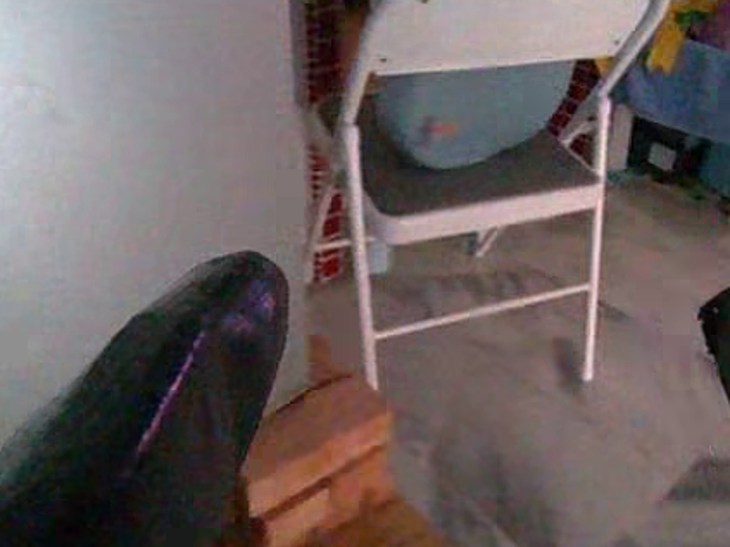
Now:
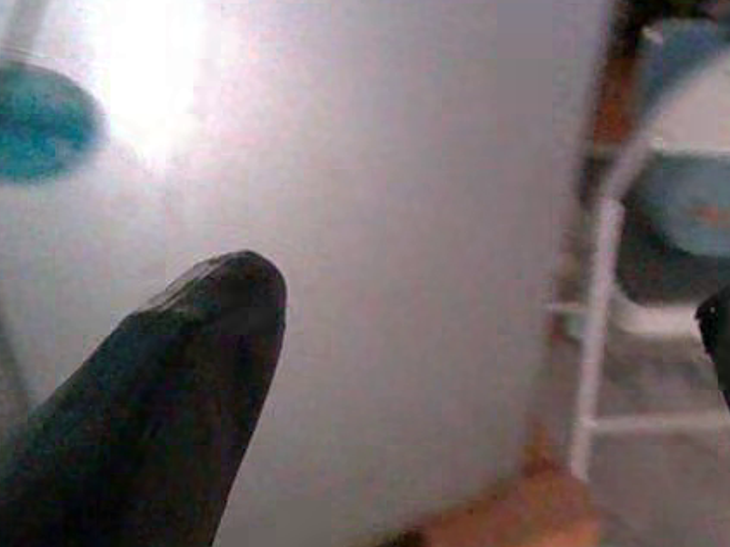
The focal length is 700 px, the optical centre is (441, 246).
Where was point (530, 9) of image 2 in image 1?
out of view
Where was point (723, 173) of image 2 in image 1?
[443, 89]
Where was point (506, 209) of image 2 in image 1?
[230, 133]
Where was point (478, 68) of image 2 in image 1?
[169, 1]
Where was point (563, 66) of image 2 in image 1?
out of view
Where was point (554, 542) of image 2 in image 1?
[351, 438]
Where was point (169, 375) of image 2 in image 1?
on the gripper
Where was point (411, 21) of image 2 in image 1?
out of view
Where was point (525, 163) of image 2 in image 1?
[238, 88]
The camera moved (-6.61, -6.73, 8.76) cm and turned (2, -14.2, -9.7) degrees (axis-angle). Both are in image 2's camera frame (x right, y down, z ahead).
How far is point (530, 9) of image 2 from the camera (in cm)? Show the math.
In image 1: out of view, so can't triangulate
Depth ≈ 49.3 cm
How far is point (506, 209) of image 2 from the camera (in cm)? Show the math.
In image 1: (230, 133)
Lens distortion: small
Corrected for the turn = (230, 133) rotated by (-2, 14.2, 9.7) degrees = (428, 144)
Disparity in x = 428 − 506 = -78 px
Pixels from centre = 428 − 441 = -13 px
Depth = (focal length × move right − pixels from centre × move ahead) ÷ disparity = (700 × (-6.61) − (-13) × 8.76) ÷ (-78) = (-4627 − (-113.88)) ÷ (-78) = -4513.12 ÷ (-78) = 57.9 cm
